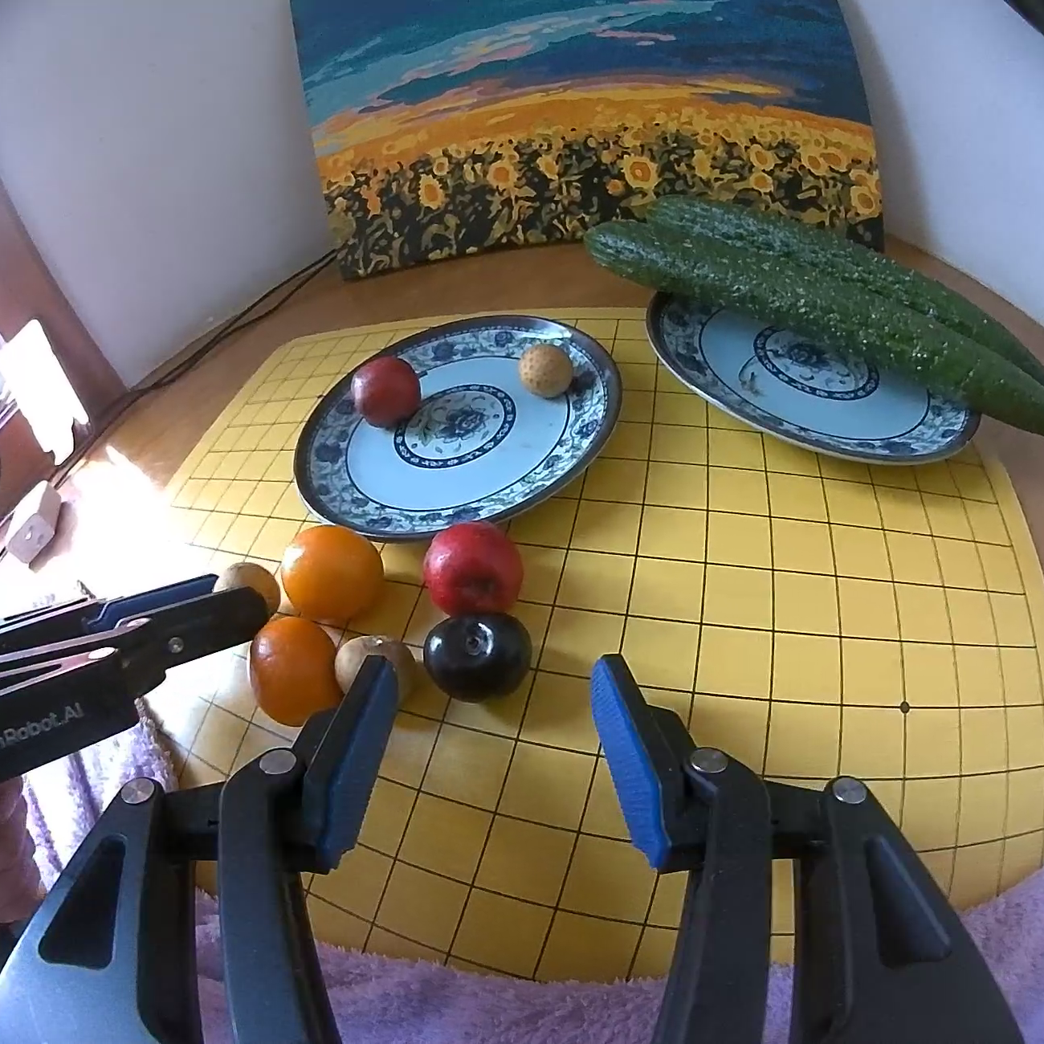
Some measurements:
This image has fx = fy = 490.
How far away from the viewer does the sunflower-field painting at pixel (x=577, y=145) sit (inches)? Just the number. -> 11.6
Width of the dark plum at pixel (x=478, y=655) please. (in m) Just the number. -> 0.029
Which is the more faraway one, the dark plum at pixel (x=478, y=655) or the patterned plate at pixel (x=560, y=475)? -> patterned plate
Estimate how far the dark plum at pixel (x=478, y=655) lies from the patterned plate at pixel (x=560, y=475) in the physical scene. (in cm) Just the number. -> 7.8
